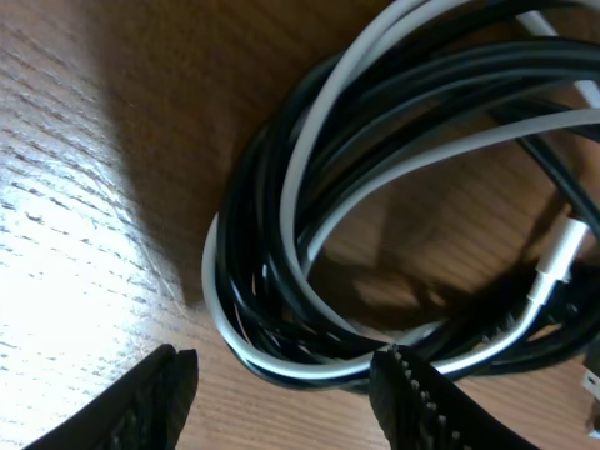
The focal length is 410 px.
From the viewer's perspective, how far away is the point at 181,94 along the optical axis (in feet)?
0.268

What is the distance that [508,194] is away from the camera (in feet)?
0.377

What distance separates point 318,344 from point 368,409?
0.066m

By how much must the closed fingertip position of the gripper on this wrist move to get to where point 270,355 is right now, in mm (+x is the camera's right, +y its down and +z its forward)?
(-3, -3, 0)

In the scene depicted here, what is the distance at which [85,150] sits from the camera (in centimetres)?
8.2

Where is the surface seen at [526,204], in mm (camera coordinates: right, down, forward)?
(65, -6, 118)

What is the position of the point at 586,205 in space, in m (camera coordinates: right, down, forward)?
(0.070, -0.005, 0.100)

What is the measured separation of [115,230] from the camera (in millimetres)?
92

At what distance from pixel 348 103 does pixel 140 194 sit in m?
0.049

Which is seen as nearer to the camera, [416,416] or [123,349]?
[416,416]

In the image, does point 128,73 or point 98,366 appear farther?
point 98,366

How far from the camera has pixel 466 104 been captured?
0.278ft

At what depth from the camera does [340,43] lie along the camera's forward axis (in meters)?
0.085

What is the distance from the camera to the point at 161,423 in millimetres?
84

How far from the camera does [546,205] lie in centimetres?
12.0

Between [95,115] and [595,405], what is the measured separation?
0.738 feet

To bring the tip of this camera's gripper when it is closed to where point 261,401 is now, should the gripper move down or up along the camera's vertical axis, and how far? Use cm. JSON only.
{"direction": "down", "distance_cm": 2.4}

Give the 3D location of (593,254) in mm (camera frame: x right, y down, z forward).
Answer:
(93, 9, 131)

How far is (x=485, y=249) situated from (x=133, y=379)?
0.333 feet

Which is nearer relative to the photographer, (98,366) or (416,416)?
(416,416)

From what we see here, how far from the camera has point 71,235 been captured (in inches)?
3.54

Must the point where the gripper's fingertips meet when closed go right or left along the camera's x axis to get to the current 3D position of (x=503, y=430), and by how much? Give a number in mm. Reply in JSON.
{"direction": "right", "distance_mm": 35}

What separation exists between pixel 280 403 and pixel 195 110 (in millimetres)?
98

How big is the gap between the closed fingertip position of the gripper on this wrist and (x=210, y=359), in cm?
3.2
